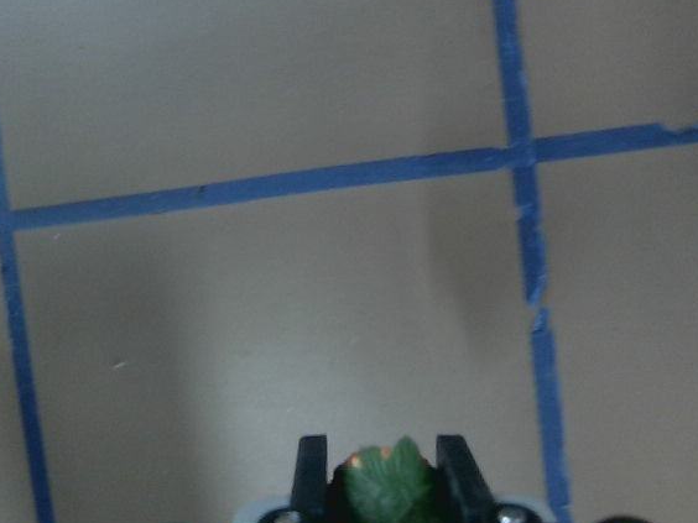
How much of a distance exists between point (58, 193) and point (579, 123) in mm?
230

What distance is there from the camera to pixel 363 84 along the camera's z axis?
24.2 centimetres

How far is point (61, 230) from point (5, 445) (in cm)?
10.9

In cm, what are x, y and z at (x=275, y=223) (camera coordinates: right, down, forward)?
(-3.2, -1.7, 25.0)

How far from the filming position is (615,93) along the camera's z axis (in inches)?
9.00

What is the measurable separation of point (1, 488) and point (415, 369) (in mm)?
210

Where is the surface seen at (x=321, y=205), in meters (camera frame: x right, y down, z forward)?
(-0.012, -0.024, 0.246)

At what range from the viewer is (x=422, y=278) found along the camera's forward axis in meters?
0.242

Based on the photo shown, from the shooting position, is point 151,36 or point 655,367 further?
point 151,36

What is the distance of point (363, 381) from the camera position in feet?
0.812

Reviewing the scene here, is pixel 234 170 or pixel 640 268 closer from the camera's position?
pixel 640 268

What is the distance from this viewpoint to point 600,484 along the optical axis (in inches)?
9.32

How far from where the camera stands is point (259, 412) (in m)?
0.255

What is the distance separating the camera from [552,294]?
236mm

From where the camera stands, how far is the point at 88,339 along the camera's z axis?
26.5cm

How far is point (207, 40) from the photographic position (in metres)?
0.250

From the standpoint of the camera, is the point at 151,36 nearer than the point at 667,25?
No

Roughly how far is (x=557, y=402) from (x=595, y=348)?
0.089 ft

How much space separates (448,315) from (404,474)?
107mm

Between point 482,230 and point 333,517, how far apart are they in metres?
0.136

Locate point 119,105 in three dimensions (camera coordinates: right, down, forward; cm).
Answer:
(-10.3, -7.0, 25.7)
